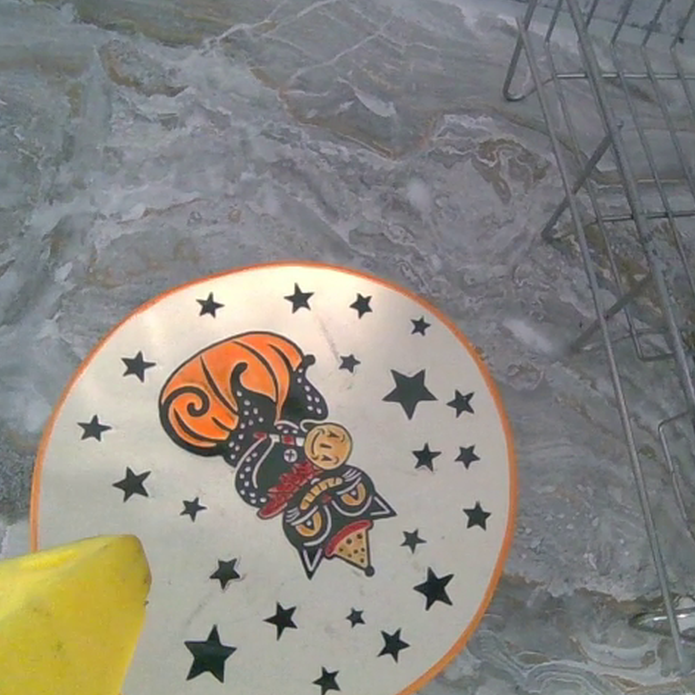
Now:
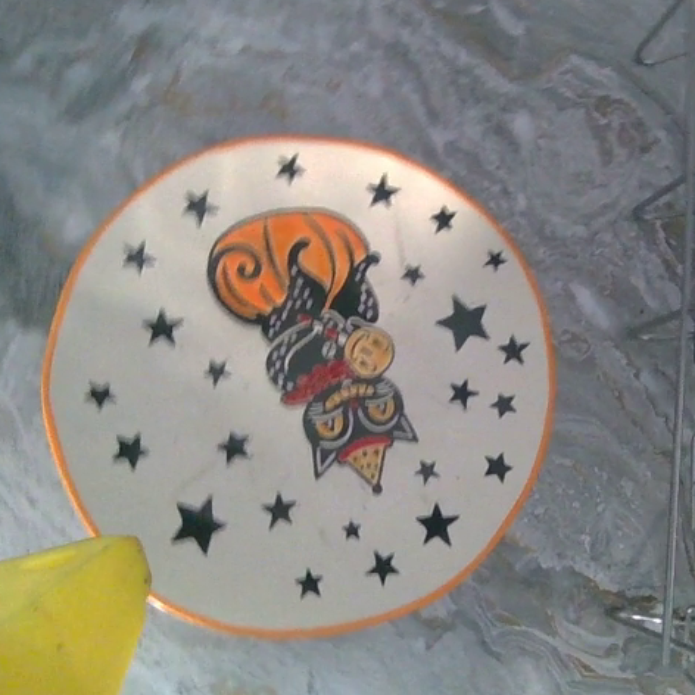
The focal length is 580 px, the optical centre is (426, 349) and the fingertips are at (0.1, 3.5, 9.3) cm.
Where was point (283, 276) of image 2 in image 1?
[230, 402]
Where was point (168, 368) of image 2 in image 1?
[146, 519]
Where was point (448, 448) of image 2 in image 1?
[426, 512]
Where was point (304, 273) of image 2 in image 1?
[248, 394]
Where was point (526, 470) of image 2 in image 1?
[504, 511]
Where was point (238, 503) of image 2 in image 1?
[242, 625]
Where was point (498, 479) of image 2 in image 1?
[480, 527]
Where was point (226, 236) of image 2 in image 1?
[169, 383]
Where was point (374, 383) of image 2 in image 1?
[340, 474]
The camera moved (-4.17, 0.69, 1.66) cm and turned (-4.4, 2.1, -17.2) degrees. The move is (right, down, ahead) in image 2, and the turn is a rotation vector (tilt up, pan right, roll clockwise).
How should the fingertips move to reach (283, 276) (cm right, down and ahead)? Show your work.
Same point in image 1: (230, 402)
Lens distortion: small
With the camera's turn undone = (230, 402) rotated by (4.4, -2.1, 17.2) degrees = (206, 294)
Parallax in x = 206 - 283 = -77 px
Pixels from centre = 206 - 426 = -220 px
Depth = (focal length * move right - pixels from centre * move ahead) / parallax = (580 * (-4.17) - (-220) * 1.66) / (-77) = (-2418.6 - (-365.2)) / (-77) = -2053.4 / (-77) = 26.7 cm
Right of the camera = (x - centre x) * depth / focal length = (283 - 426) * 26.7 / 580 = -6.6 cm
Down from the camera = (y - centre y) * depth / focal length = (276 - 349) * 26.7 / 580 = -3.4 cm
Offset = (right, down, depth) - fingertips = (-6.6, -3.4, 26.7) - (0.1, 3.5, 9.3) = (-6.7, -6.9, 17.4) cm
Between the fingers? no
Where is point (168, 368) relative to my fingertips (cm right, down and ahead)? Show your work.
Same point in image 1: (146, 519)
Lens distortion: small
With the camera's turn undone = (146, 519) rotated by (4.4, -2.1, 17.2) degrees = (92, 382)
Parallax in x = 92 - 168 = -76 px
Pixels from centre = 92 - 426 = -334 px
Depth = (focal length * move right - pixels from centre * move ahead) / parallax = (580 * (-4.17) - (-334) * 1.66) / (-76) = (-2418.6 - (-554.44)) / (-76) = -1864.16 / (-76) = 24.5 cm
Right of the camera = (x - centre x) * depth / focal length = (168 - 426) * 24.5 / 580 = -10.9 cm
Down from the camera = (y - centre y) * depth / focal length = (368 - 349) * 24.5 / 580 = 0.8 cm
Offset = (right, down, depth) - fingertips = (-10.9, 0.8, 24.5) - (0.1, 3.5, 9.3) = (-11.0, -2.7, 15.2) cm
Between the fingers? no
